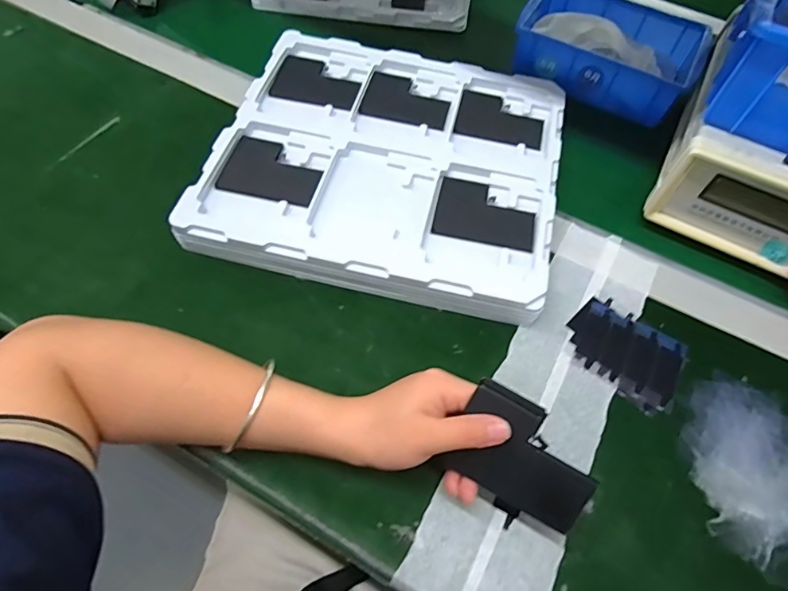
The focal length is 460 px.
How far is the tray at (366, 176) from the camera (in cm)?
46.1
